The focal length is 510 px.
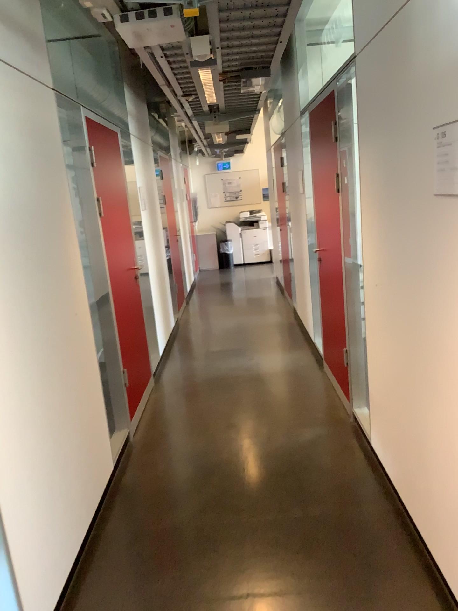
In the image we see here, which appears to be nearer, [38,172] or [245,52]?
[38,172]

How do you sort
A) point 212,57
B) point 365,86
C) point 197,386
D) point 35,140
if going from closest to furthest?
point 35,140 → point 365,86 → point 212,57 → point 197,386

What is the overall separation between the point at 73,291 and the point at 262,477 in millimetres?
1447

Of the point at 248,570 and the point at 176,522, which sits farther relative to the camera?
the point at 176,522

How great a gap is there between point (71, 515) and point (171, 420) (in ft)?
4.97

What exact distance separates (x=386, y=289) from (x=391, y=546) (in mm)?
1125

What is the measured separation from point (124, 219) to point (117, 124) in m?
0.85

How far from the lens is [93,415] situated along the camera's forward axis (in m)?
2.65

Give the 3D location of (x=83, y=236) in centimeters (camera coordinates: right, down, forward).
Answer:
(-83, -36, 293)

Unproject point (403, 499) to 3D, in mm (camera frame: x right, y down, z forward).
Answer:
(774, 883, 2252)

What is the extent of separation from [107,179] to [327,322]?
1847mm

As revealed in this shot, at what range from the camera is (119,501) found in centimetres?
275

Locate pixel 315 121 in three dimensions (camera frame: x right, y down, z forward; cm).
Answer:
(65, -133, 382)

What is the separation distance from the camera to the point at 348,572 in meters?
2.09

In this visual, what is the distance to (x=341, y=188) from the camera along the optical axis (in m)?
3.14

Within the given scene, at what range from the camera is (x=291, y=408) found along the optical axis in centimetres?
370

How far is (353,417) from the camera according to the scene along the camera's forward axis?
11.0ft

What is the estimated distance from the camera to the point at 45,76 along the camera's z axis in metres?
2.44

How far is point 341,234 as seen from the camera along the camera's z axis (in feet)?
10.6

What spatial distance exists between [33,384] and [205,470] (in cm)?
139

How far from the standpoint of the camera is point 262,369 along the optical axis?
454cm

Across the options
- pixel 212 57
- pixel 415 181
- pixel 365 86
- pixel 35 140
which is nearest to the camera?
pixel 415 181

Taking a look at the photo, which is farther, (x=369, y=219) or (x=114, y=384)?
(x=114, y=384)
